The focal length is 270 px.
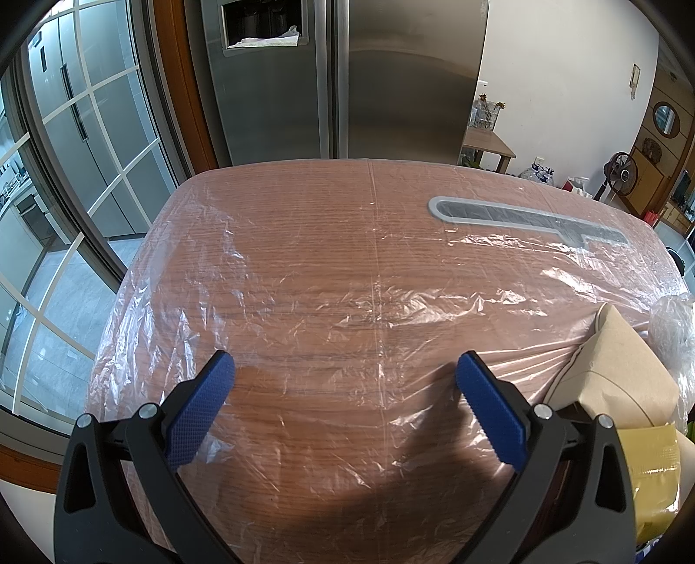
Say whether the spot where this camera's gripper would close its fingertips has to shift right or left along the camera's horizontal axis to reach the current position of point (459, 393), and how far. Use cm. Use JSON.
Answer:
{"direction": "right", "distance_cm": 5.0}

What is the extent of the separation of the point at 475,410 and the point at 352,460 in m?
0.050

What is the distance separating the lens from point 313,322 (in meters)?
0.120

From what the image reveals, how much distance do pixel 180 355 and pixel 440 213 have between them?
0.174m

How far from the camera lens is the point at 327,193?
0.578 feet

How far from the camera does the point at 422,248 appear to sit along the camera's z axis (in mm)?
147

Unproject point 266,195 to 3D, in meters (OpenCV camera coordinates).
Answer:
(-0.055, -0.063, 0.176)

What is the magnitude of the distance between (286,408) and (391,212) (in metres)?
0.128

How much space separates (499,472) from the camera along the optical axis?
0.077 metres

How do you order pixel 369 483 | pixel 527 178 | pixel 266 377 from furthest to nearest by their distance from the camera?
pixel 527 178, pixel 266 377, pixel 369 483

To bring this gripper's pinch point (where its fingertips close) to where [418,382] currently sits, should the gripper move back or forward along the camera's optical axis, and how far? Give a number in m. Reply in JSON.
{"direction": "back", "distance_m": 0.026}

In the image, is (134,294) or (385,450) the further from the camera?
(134,294)

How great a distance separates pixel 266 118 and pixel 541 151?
1.822 metres

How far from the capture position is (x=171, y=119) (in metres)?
0.670

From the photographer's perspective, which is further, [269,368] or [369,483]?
[269,368]

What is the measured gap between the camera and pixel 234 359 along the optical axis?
4.29 inches

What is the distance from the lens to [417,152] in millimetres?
859

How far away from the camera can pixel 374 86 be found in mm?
649

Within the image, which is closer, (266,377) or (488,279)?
(266,377)

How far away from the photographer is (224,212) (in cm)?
16.7

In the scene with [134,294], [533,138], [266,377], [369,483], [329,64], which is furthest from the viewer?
[533,138]

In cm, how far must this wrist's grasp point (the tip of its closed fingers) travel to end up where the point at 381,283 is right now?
4.0

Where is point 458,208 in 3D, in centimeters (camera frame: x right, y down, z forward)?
(8.1, -5.3, 17.0)

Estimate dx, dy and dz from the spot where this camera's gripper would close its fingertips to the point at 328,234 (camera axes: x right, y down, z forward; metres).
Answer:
(-0.009, -0.063, 0.022)

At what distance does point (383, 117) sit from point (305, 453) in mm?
906

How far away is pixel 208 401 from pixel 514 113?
1914 millimetres

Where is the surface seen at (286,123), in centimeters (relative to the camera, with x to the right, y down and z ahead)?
(-19.1, -53.2, 75.5)
